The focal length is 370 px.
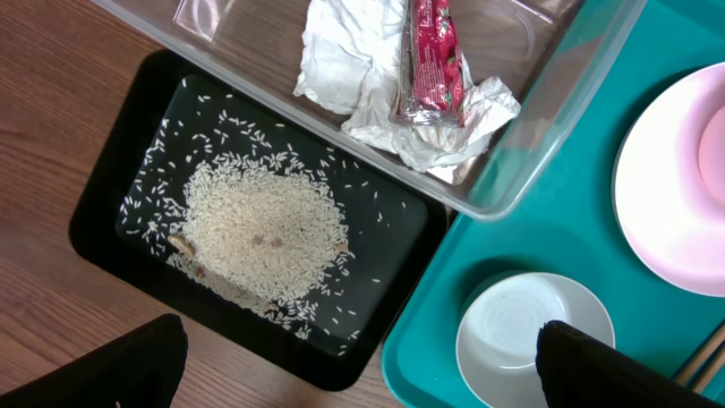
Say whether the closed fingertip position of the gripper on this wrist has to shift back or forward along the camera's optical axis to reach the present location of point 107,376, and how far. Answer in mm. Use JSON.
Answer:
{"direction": "back", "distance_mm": 29}

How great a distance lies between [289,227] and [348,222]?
53 mm

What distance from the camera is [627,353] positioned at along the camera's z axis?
1.074ft

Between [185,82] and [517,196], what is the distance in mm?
284

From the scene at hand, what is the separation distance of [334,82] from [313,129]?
94 millimetres

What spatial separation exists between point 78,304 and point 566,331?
1.372 ft

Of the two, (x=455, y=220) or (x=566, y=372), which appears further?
(x=455, y=220)

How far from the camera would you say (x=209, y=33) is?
31.3cm

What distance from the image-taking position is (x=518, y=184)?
22.5 cm

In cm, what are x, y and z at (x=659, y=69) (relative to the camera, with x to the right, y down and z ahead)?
(24.5, -11.2, 30.1)

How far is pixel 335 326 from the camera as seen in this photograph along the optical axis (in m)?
0.339

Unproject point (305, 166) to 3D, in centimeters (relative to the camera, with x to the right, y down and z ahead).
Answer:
(-5.1, -3.4, 32.1)

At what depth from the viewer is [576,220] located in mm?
316

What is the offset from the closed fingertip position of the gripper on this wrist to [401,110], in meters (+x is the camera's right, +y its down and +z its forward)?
(0.029, -0.103, 0.176)

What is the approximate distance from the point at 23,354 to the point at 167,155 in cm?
24.8

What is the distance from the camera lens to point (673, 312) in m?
0.321

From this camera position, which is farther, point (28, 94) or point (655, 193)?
point (28, 94)

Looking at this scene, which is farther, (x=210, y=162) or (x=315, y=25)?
(x=210, y=162)

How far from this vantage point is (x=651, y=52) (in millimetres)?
300

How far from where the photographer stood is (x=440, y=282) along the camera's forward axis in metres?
0.328

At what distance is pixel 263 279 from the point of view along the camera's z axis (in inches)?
13.17

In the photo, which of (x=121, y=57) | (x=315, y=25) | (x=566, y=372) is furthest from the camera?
(x=121, y=57)

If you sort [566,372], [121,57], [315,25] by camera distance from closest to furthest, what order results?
[566,372]
[315,25]
[121,57]

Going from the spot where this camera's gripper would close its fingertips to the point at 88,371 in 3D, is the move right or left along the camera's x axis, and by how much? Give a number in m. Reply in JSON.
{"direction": "left", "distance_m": 0.047}

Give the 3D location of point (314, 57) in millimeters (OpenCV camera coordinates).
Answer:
(-40, -120, 299)

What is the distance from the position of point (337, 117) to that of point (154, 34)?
0.455 feet

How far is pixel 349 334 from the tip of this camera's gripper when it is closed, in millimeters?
259
